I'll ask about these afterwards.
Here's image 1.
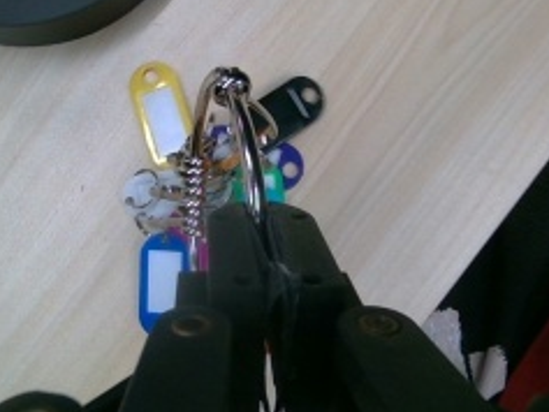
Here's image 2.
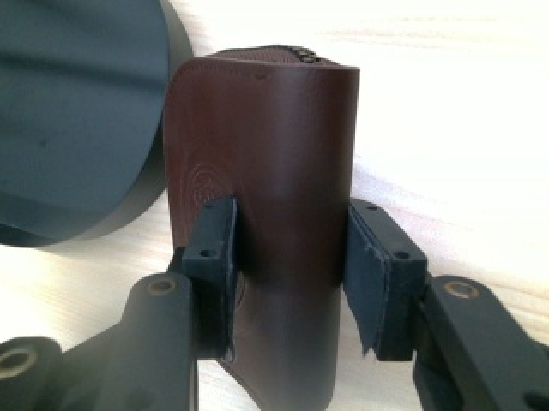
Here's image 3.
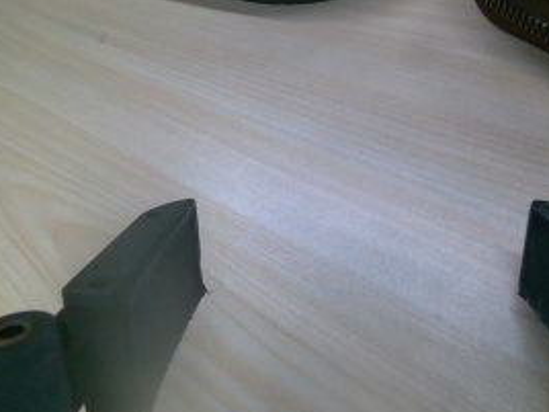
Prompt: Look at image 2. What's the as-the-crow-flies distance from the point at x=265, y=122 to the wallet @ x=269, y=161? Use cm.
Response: 0.9 cm.

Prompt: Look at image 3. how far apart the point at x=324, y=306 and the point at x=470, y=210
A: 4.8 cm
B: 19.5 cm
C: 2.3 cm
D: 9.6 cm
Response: A

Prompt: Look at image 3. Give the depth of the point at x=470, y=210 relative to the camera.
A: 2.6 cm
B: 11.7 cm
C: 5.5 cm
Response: B

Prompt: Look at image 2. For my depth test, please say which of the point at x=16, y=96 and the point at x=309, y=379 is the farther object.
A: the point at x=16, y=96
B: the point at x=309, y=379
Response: A

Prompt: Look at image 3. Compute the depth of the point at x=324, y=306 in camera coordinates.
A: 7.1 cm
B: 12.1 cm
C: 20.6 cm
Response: B

